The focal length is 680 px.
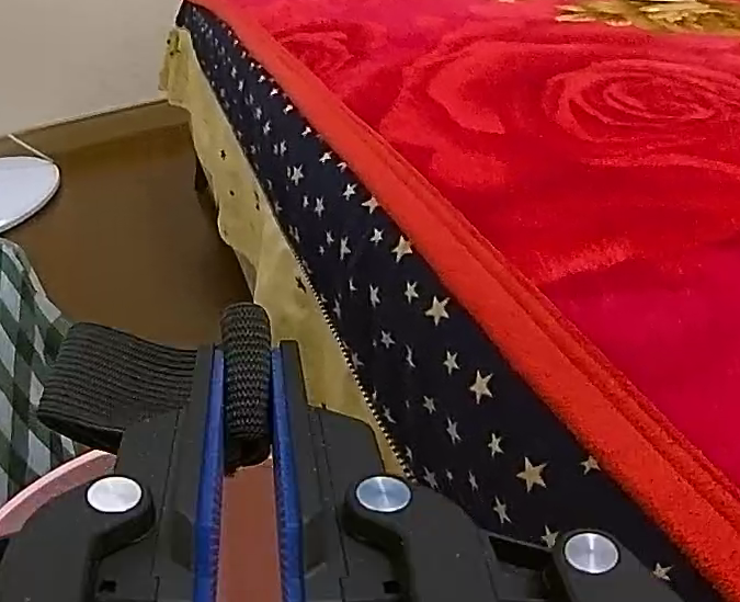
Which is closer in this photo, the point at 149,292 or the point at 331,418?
the point at 331,418

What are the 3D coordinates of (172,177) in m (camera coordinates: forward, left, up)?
(1.363, 0.415, 0.260)

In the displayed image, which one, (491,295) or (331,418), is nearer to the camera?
(331,418)

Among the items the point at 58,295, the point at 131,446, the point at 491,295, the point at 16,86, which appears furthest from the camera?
the point at 16,86

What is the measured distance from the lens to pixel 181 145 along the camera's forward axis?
1480mm

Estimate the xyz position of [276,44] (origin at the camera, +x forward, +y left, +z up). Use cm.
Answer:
(49.1, 6.9, 19.8)

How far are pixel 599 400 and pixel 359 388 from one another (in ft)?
0.592

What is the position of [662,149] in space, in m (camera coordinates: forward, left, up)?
(0.274, -0.132, 0.061)

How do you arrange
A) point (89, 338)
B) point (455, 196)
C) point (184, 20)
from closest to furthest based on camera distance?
point (89, 338)
point (455, 196)
point (184, 20)

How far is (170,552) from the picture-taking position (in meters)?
0.075

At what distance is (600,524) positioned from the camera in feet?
0.577

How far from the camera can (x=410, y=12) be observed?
48.7 cm

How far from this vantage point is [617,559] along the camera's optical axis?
74 millimetres

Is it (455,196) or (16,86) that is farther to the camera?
(16,86)

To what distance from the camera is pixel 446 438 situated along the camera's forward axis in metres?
0.264

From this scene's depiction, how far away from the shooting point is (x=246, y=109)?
0.535 meters

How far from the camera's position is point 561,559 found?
0.244ft

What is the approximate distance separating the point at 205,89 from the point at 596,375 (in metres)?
0.684

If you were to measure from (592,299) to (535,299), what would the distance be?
20 mm

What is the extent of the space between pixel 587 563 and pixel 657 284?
160 millimetres

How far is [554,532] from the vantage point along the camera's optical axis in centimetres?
19.4

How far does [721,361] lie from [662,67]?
0.239 metres

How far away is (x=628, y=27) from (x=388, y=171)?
10.18 inches
